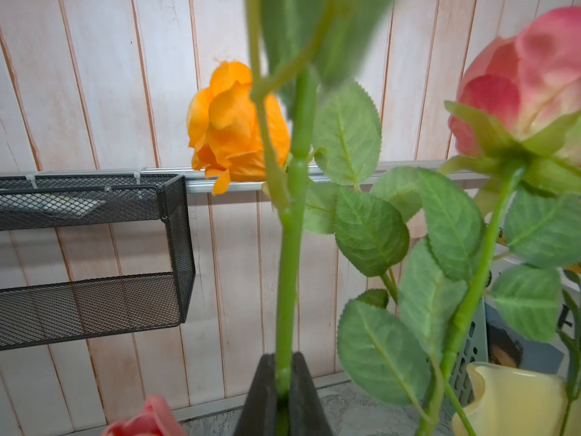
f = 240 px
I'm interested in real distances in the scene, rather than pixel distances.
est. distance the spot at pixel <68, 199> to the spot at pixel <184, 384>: 14in
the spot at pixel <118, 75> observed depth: 12in
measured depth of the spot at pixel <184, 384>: 17in
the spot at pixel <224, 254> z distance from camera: 15in
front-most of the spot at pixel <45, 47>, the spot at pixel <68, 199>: The spot at pixel <68, 199>
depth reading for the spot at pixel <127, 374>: 15in
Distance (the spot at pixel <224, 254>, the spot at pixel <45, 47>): 12in
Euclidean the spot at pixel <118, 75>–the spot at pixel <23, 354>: 16in
